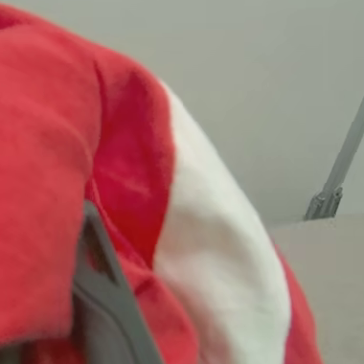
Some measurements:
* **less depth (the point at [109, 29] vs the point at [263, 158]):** point at [109, 29]
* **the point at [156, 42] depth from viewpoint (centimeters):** 68.2
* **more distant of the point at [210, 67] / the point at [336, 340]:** point at [210, 67]
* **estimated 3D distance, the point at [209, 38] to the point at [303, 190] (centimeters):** 52.9
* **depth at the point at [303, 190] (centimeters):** 116.7
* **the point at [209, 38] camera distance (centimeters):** 75.3
